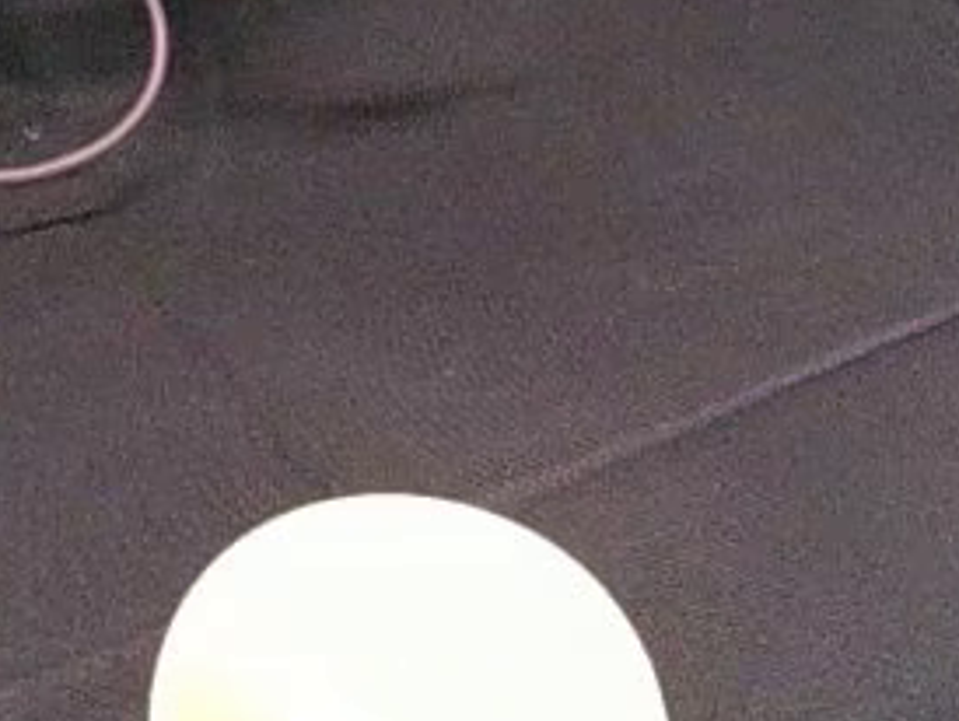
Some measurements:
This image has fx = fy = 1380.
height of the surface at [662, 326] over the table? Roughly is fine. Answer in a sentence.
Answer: Its height is 0 centimeters.
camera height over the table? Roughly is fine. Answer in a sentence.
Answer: The camera is at 22 centimeters.
